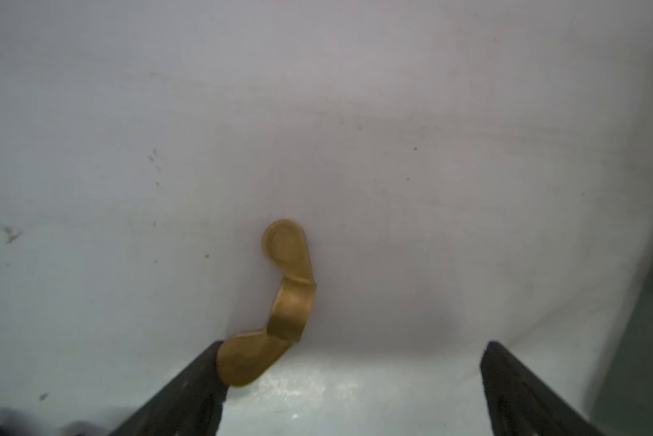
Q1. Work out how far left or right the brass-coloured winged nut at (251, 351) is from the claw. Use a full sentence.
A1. The lateral move that lines the hand up with the brass-coloured winged nut at (251, 351) is 0.035 metres to the left.

